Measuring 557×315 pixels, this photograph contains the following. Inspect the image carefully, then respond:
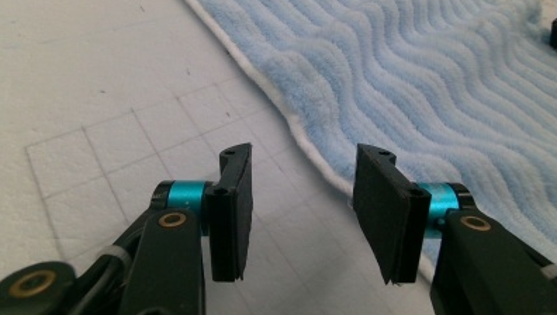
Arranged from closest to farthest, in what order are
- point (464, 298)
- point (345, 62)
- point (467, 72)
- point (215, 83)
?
point (464, 298) < point (215, 83) < point (345, 62) < point (467, 72)

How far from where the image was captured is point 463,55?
0.666ft

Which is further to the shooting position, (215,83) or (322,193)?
(215,83)

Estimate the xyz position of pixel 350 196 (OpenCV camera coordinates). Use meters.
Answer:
(0.030, 0.016, 0.126)

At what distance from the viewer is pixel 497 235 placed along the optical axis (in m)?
0.07

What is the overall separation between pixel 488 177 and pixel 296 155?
9.6cm

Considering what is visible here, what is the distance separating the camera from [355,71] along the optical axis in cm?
17.3

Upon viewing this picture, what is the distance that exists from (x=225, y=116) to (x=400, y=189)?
0.09 m

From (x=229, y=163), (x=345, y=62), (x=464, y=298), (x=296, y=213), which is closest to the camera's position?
(x=464, y=298)

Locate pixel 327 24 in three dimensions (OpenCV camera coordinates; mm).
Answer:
(31, -85, 194)

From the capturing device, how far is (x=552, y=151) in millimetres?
170

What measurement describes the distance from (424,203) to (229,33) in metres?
0.14

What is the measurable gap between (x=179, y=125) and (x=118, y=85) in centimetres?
3.5

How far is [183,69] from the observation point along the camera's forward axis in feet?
0.48

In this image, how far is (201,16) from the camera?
0.17 metres

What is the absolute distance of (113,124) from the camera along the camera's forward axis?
12.1 centimetres

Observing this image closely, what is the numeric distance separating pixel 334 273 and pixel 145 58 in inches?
5.04

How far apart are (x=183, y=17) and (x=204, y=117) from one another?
0.248 ft

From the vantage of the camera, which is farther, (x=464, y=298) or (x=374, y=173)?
(x=374, y=173)

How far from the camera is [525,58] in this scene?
230 mm

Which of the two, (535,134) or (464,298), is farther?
(535,134)

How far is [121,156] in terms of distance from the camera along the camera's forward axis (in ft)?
0.37

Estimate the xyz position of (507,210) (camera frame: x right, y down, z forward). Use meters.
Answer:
(0.103, 0.024, 0.139)
